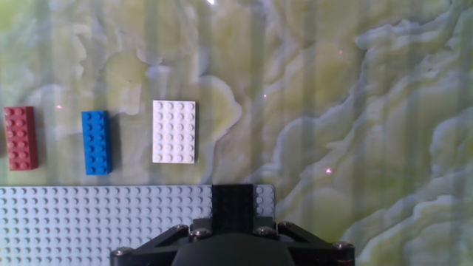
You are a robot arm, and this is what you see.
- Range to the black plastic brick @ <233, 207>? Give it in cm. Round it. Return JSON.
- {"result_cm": 25}
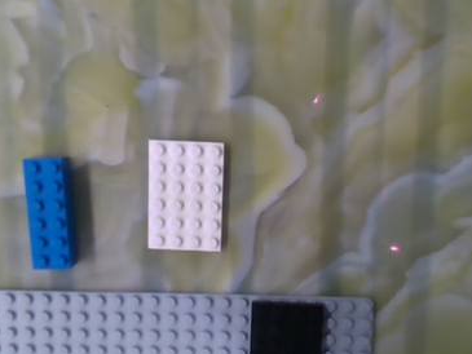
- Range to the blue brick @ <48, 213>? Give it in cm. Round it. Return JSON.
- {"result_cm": 25}
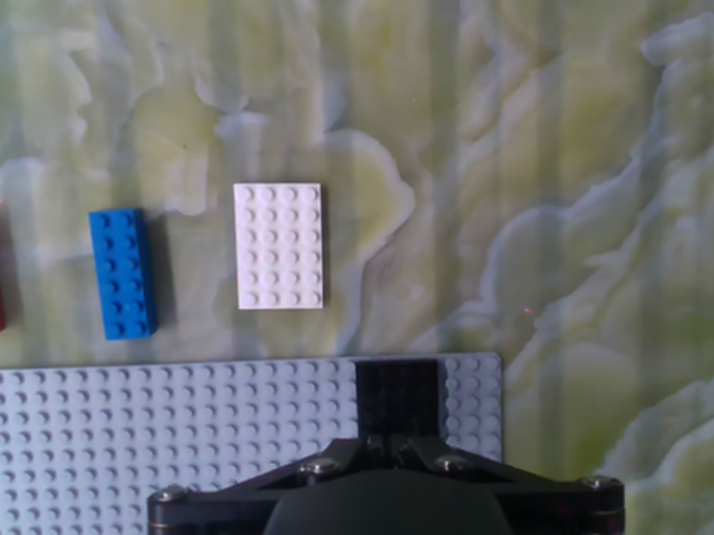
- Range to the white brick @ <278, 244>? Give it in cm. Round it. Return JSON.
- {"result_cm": 25}
